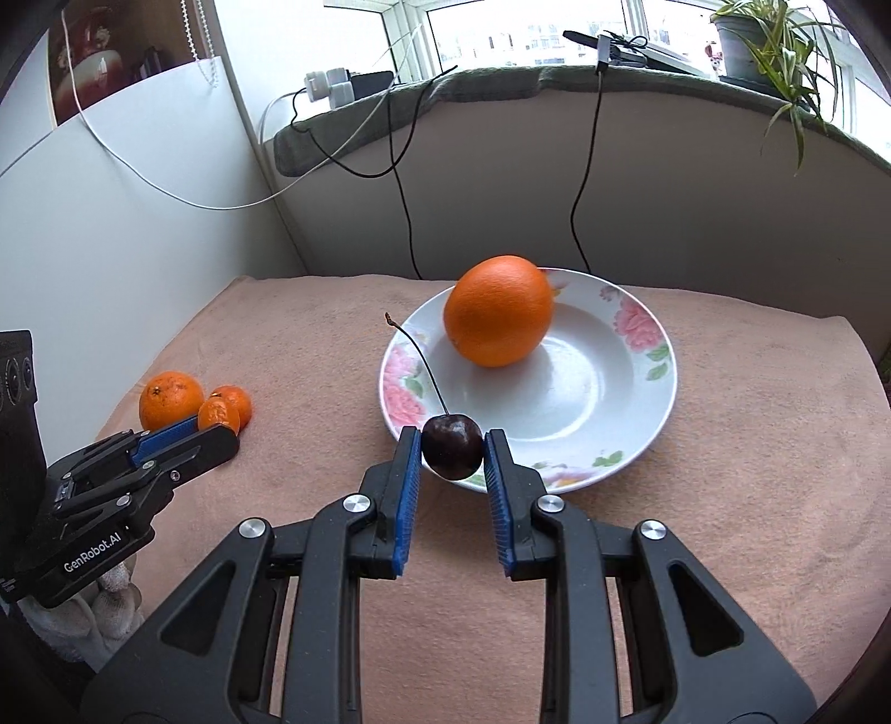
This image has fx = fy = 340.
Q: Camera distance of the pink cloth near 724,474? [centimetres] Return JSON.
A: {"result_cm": 13.8}
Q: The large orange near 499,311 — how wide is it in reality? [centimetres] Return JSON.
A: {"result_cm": 7.2}
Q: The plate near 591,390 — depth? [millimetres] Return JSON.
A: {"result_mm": 199}
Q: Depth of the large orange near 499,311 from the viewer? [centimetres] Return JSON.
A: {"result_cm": 19.2}
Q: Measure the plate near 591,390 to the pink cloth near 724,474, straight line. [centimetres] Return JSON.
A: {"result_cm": 10.2}
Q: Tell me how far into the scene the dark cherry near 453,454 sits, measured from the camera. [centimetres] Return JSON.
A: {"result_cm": 11.3}
